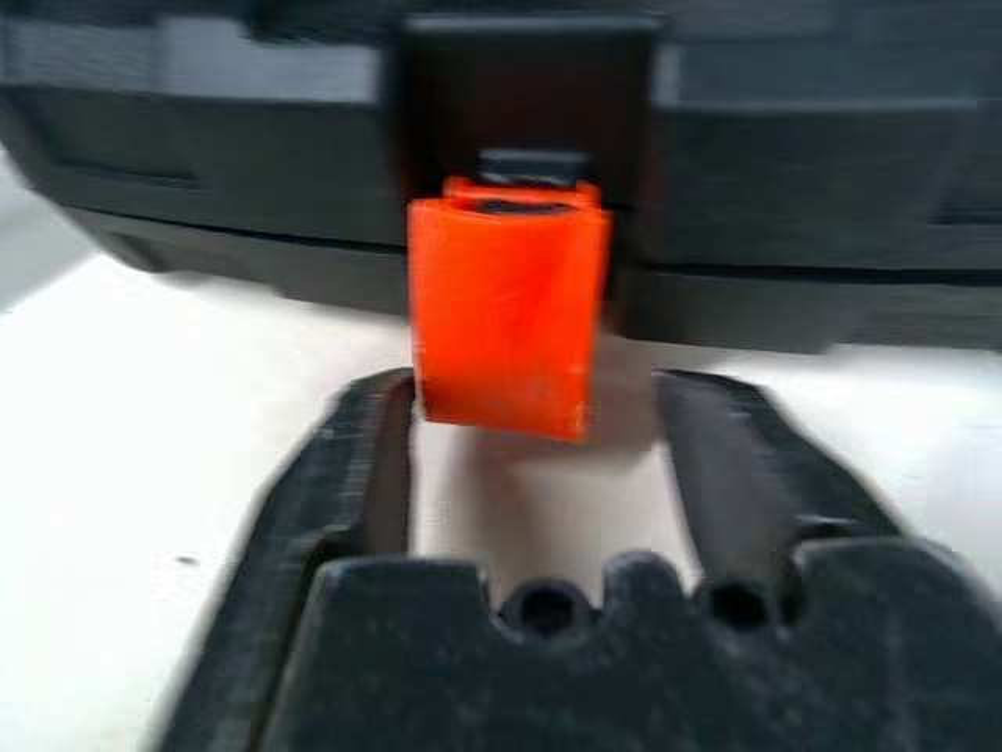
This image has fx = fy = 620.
Edge to edge, the small orange plastic latch spans 0.029 m.
From where the picture was taken, the small orange plastic latch is about 0.091 m away.
